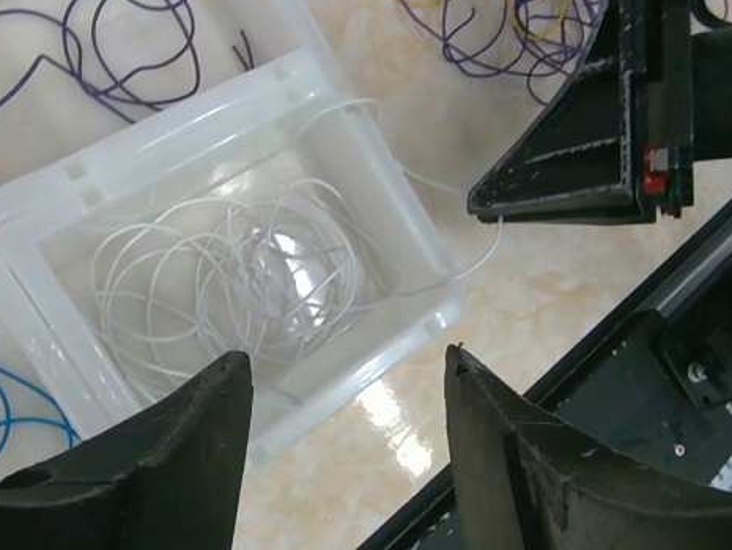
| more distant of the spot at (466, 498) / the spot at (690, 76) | spot at (690, 76) |
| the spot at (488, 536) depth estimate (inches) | 4.0 |
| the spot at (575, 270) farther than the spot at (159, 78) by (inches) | 3.7 |
